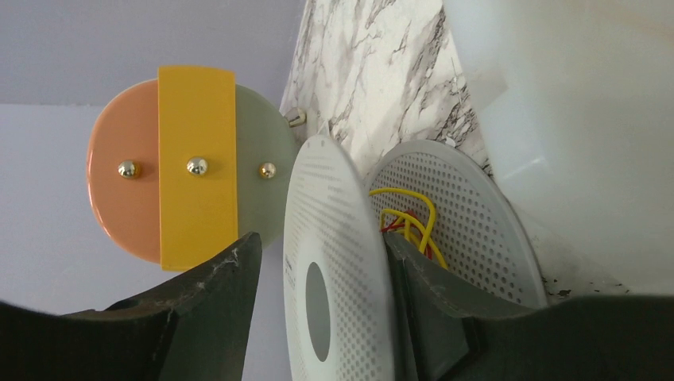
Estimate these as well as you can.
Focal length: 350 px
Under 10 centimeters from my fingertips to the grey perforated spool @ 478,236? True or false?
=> true
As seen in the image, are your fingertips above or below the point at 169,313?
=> above
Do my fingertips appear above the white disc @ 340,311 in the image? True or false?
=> true
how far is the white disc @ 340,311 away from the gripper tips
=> ~0.034 meters
